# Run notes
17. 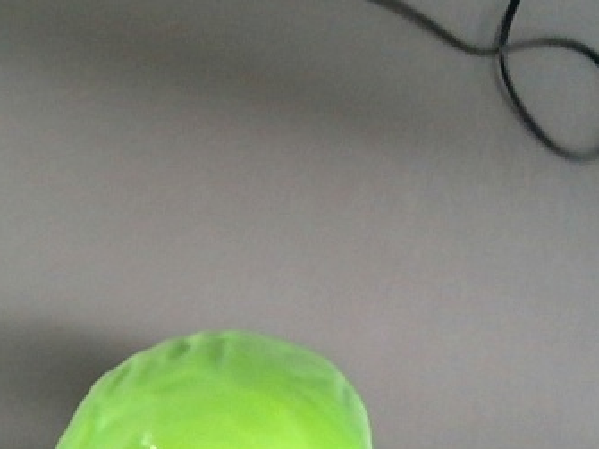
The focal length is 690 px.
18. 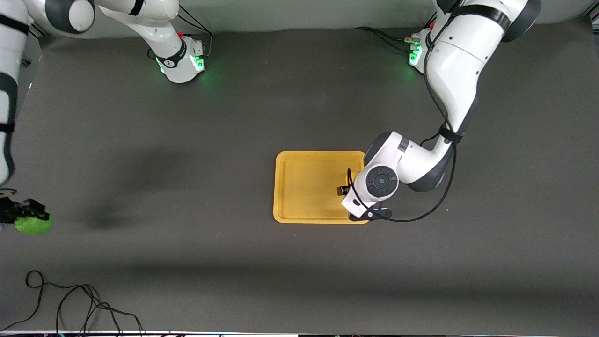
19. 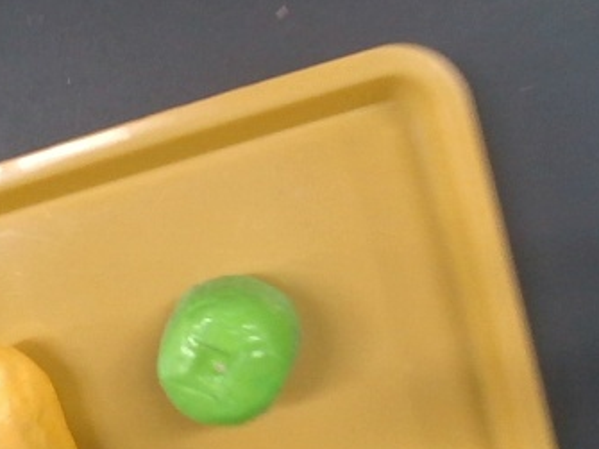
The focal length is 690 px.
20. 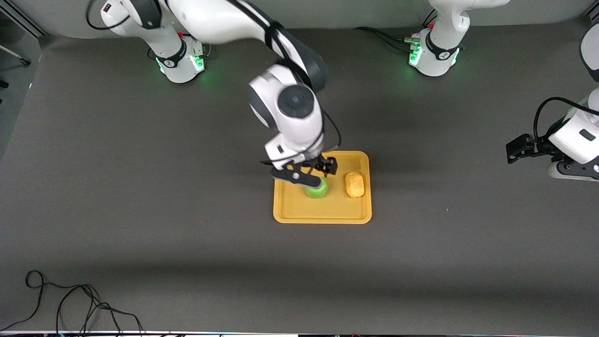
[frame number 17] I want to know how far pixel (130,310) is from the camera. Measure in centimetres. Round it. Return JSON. {"value_cm": 34}
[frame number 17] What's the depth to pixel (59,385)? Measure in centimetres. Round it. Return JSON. {"value_cm": 34}
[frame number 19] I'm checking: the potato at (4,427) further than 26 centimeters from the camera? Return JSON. {"value": true}
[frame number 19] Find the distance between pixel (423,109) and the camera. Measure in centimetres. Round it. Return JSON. {"value_cm": 36}
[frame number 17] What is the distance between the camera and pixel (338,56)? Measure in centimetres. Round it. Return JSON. {"value_cm": 36}
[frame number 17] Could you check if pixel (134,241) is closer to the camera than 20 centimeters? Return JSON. {"value": false}
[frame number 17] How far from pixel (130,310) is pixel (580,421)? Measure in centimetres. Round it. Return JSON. {"value_cm": 24}
